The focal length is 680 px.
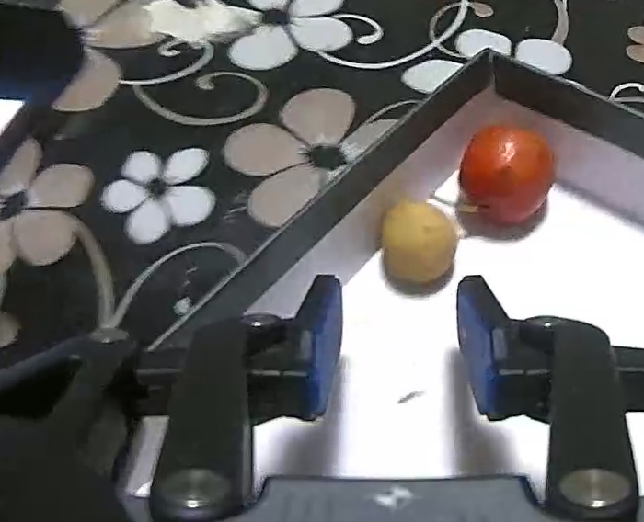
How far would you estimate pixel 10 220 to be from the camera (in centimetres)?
24.5

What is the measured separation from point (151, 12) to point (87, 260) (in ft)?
0.49

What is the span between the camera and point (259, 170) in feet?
0.82

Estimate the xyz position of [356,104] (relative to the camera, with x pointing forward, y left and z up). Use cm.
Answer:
(26.5, -1.3, 6.2)

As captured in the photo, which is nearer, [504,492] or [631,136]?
[504,492]

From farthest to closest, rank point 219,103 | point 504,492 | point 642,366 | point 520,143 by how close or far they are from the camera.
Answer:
point 219,103 → point 520,143 → point 642,366 → point 504,492

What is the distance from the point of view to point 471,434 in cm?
17.9

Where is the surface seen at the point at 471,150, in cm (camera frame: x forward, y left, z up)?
(20.6, -4.6, 3.4)

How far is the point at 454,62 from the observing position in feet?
0.90

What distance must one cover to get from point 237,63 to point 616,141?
0.17 metres

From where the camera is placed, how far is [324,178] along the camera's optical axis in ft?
0.80

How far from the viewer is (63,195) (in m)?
0.25

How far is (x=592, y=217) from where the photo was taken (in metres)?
0.22

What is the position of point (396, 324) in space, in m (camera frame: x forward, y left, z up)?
(0.201, -0.022, -0.019)

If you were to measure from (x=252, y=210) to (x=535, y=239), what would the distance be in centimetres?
9.7

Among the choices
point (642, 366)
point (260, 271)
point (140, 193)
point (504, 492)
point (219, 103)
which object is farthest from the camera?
point (219, 103)

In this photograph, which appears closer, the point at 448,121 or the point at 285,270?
the point at 285,270

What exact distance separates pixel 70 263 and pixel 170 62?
0.11 m

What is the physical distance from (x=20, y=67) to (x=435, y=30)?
214 mm

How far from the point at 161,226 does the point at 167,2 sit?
0.482 ft

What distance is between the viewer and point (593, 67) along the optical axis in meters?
0.26

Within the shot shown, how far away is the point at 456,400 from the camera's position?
0.18 meters

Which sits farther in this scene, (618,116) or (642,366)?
(618,116)
